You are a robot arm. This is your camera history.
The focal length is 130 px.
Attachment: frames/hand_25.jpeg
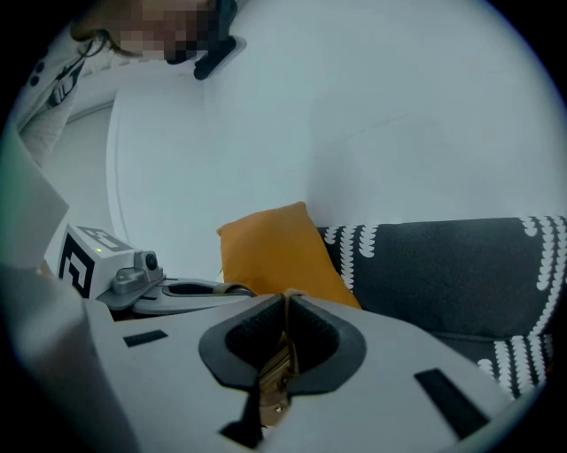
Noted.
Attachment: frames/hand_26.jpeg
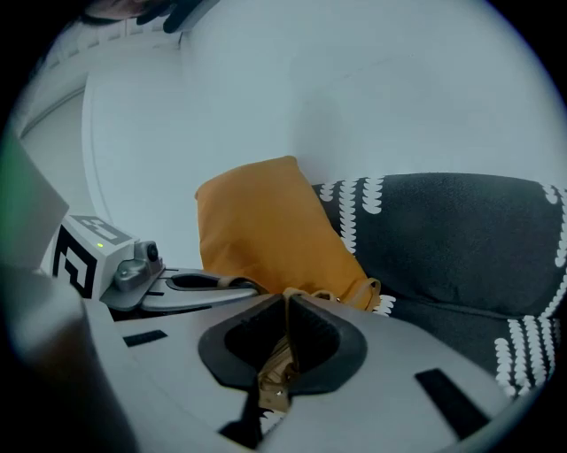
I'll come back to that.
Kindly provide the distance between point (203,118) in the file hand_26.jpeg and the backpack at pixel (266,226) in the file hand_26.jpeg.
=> 49.9 inches
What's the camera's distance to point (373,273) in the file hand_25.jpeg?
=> 14.0 inches
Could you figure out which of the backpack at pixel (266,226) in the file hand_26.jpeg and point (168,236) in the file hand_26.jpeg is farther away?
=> point (168,236) in the file hand_26.jpeg
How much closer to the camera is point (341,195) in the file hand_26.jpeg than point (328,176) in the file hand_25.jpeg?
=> 5.1 inches
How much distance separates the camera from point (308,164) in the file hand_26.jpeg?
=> 18.8 inches
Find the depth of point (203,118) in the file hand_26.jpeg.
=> 33.7 inches
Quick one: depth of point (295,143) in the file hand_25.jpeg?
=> 22.2 inches
